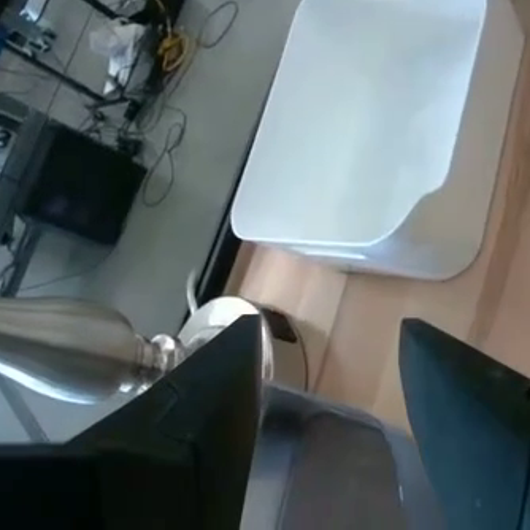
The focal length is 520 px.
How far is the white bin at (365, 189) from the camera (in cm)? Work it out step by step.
Physical size ≈ 15.1 cm
Opposite edges: (275, 84), (503, 131)
Size in pixels = sqrt((503 - 275)^2 + (131 - 84)^2) = 233 px
Distance = focal length * physical size / size in pixels = 520 * 15.1 / 233 = 33.7 cm
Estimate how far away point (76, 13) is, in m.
3.591
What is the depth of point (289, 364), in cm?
34.5
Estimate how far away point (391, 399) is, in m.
0.300
